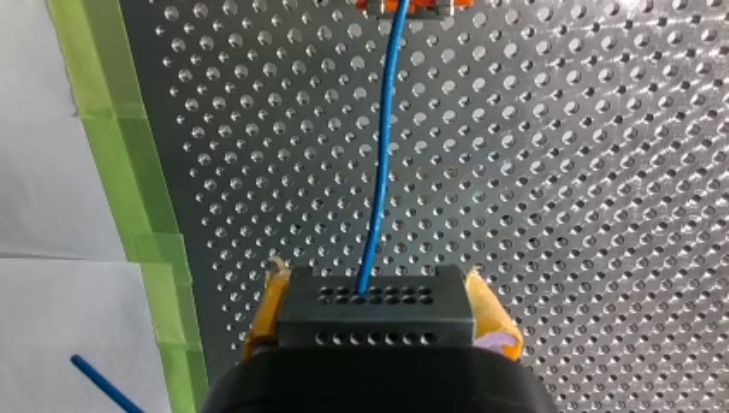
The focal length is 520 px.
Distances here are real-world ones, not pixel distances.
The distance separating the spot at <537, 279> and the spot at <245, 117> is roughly 252 mm.
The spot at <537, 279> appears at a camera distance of 404 mm.
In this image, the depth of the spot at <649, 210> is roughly 378 mm.
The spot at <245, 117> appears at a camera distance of 368 mm.
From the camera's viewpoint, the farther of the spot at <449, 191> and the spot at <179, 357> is the spot at <179, 357>.
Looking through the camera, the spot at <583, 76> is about 339 mm away.
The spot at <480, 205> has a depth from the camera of 382 mm.
